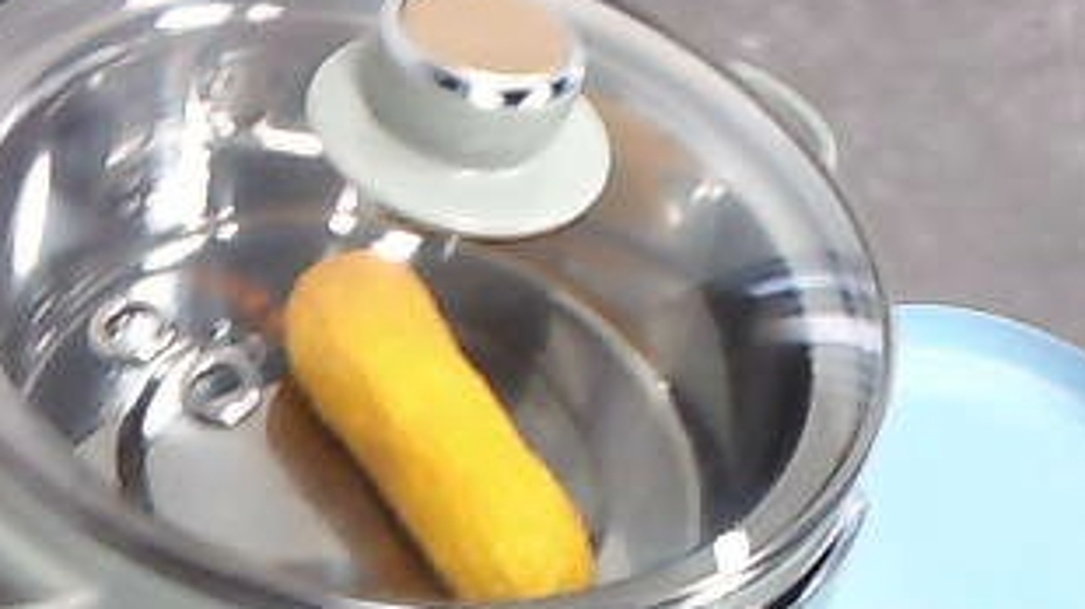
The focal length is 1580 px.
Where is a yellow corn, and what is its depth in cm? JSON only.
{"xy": [439, 428], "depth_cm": 41.3}
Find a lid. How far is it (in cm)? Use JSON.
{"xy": [383, 264], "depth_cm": 45.1}
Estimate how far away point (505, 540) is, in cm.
39.8
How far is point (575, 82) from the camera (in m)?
0.35
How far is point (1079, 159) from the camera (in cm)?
75.9
